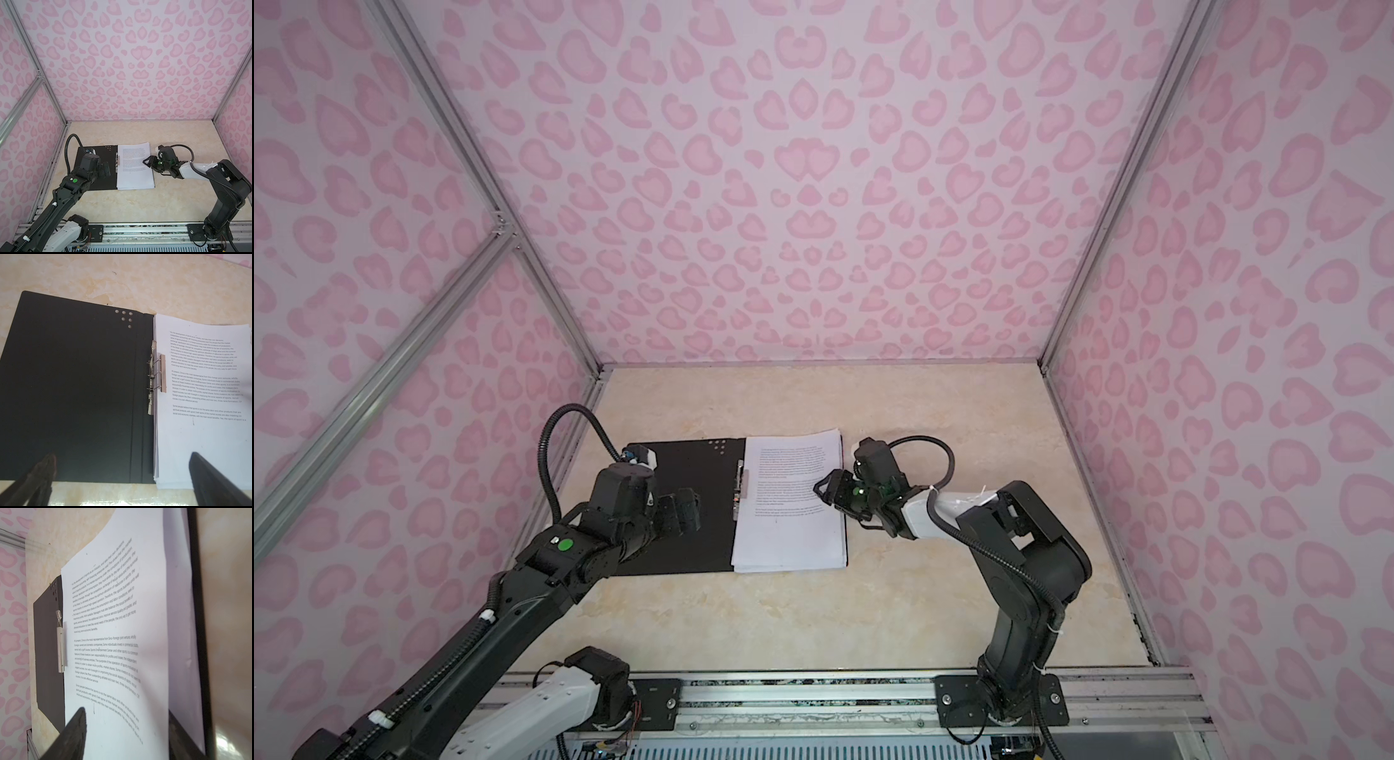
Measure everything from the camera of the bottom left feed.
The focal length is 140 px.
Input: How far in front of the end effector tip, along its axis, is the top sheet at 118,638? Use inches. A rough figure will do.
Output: ~3 inches
